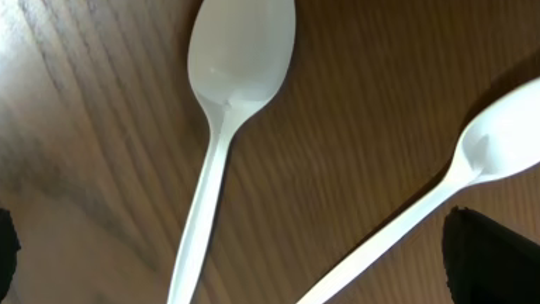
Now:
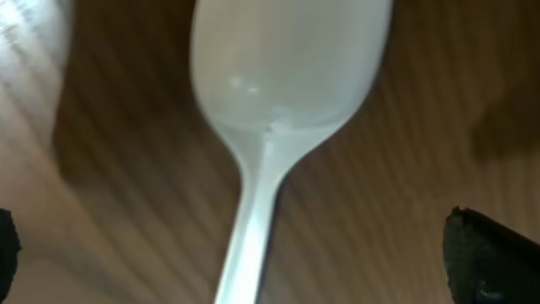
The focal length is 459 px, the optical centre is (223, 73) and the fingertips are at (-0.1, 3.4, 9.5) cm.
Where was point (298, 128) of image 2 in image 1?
[244, 103]
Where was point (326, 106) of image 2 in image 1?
[260, 89]
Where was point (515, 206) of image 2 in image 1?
[373, 166]
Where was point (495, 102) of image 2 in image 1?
[355, 95]
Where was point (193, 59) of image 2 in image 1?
[189, 56]
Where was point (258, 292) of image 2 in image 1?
[211, 230]
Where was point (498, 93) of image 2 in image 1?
[356, 90]
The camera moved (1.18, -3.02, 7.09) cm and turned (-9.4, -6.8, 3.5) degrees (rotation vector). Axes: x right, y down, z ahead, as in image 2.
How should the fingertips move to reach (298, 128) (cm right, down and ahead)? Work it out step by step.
Same point in image 1: (244, 103)
Lens distortion: small
Without the rotation = (244, 103) rotated by (9.4, 6.8, -3.5) degrees = (299, 24)
Shift in y = 24 − 128 = -104 px
Pixels from centre = 24 − 73 = -49 px
Depth = (focal length × move down − pixels from centre × move ahead) ÷ shift = (459 × (-3.02) − (-49) × 7.09) ÷ (-104) = (-1386.18 − (-347.41)) ÷ (-104) = -1038.77 ÷ (-104) = 10.0 cm
Right of the camera = (x − centre x) × depth ÷ focal length = (298 − 223) × 10.0 ÷ 459 = 1.6 cm
Down from the camera = (y − centre y) × depth ÷ focal length = (128 − 73) × 10.0 ÷ 459 = 1.2 cm
From the fingertips = (right, down, depth) − fingertips = (1.6, 1.2, 10.0) − (-0.1, 3.4, 9.5) = (1.7, -2.2, 0.5) cm
Would the fingertips close on that exact spot? maybe
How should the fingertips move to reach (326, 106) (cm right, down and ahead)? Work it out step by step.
Same point in image 1: (260, 89)
Lens distortion: small
Without the rotation = (260, 89) rotated by (9.4, 6.8, -3.5) degrees = (315, 9)
Shift in y = 9 − 106 = -97 px
Pixels from centre = 9 − 73 = -64 px
Depth = (focal length × move down − pixels from centre × move ahead) ÷ shift = (459 × (-3.02) − (-64) × 7.09) ÷ (-97) = (-1386.18 − (-453.76)) ÷ (-97) = -932.42 ÷ (-97) = 9.6 cm
Right of the camera = (x − centre x) × depth ÷ focal length = (326 − 223) × 9.6 ÷ 459 = 2.2 cm
Down from the camera = (y − centre y) × depth ÷ focal length = (106 − 73) × 9.6 ÷ 459 = 0.7 cm
From the fingertips = (right, down, depth) − fingertips = (2.2, 0.7, 9.6) − (-0.1, 3.4, 9.5) = (2.3, -2.7, 0.1) cm
Would the fingertips close on that exact spot? no
